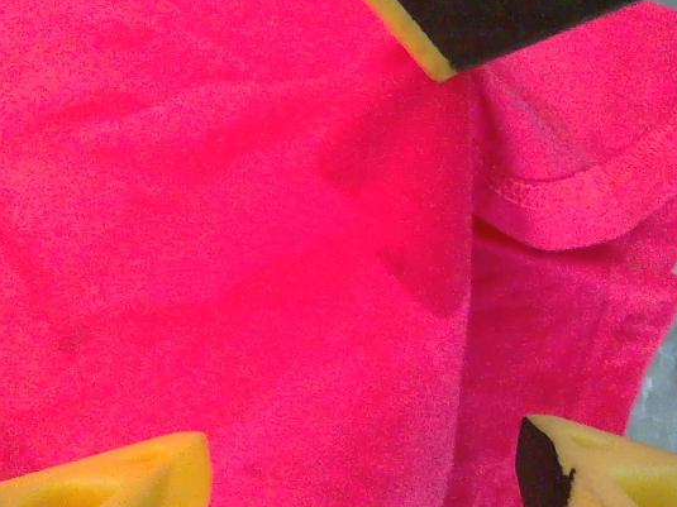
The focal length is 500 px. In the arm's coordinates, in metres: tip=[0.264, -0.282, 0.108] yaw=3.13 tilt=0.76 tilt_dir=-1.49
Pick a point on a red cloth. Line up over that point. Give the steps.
Red cloth: at (224, 194)
Where the gripper would land: (390, 426)
Gap right in the picture ≈ -0.067 m
Gap up in the picture ≈ 0.094 m
Picture right, in the arm's axes = (cos(yaw), sin(yaw)) = (cos(3.13), sin(3.13)) = (-1.000, 0.012)
Picture up, in the arm's axes = (-sin(yaw), cos(yaw)) = (-0.012, -1.000)
Move = gap right * picture right + gap up * picture up = -0.067 * (-1.000, 0.012) + 0.094 * (-0.012, -1.000) = (0.066, -0.095) m
Target = tip + move = (0.264, -0.282) + (0.066, -0.095) = (0.330, -0.377) m
Length of the move = sqrt(0.066^2 + (-0.095)^2) = 0.116 m
Lined up before moving (within 0.02 m)? 0.116 >= 0.02, so no
